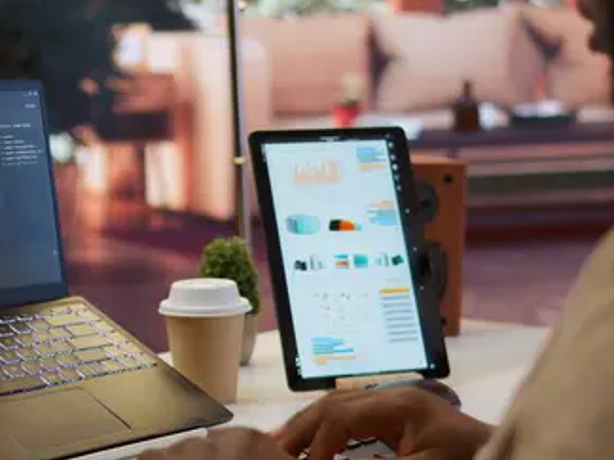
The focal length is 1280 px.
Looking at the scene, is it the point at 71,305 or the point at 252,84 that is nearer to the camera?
the point at 71,305

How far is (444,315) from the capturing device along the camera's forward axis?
1.72 meters

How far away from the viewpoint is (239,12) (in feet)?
5.92

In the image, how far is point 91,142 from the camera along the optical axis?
244 inches

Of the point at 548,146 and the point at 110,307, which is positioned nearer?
the point at 110,307

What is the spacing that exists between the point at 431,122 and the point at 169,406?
18.4ft

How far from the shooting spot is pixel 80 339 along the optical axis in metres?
1.27

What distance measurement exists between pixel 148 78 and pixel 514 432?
5.81m

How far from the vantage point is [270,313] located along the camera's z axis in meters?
1.44

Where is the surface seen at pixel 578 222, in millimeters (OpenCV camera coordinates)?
(1455, -40, 6922)

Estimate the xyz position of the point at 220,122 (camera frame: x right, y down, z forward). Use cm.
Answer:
(-41, -51, 607)

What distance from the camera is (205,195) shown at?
6162mm

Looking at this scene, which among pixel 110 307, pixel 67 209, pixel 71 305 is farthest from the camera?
pixel 67 209

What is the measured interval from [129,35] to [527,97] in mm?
2338

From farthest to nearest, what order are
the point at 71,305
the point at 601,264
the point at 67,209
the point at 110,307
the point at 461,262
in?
the point at 67,209
the point at 110,307
the point at 461,262
the point at 71,305
the point at 601,264

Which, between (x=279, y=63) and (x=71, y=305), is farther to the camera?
(x=279, y=63)

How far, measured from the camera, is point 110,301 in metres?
4.78

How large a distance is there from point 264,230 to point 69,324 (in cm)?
26

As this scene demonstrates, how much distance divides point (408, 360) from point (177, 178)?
16.1 feet

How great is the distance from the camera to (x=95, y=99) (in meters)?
6.07

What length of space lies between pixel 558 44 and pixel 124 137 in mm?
2591

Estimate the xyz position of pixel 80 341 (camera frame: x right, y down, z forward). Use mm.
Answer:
(-226, 111, 1265)

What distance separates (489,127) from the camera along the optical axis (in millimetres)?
6543
